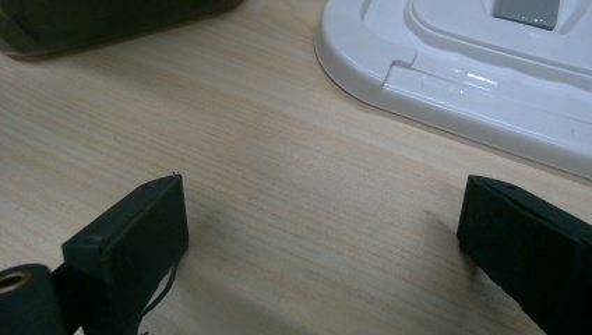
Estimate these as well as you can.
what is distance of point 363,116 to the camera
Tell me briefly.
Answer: About 4.9 in from the camera.
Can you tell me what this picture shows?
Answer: Two dark gripper fingers are over a light wooden surface, with part of a white plastic object at the top right and a dark object at the top left.
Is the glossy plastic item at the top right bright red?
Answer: No, it's white.
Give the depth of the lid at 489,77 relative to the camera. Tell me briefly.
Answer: Approximately 4.8 in.
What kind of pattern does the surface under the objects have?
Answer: It has a streaky wood grain pattern.
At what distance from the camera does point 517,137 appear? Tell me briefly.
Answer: 4.3 in.
